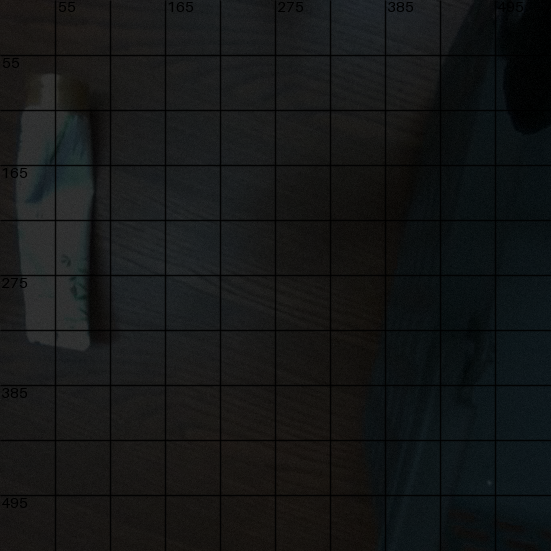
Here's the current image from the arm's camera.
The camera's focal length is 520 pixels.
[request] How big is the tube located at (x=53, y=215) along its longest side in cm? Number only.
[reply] 21.1
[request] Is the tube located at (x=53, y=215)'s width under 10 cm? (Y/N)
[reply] Y.
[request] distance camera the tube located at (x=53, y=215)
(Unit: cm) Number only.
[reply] 40.2
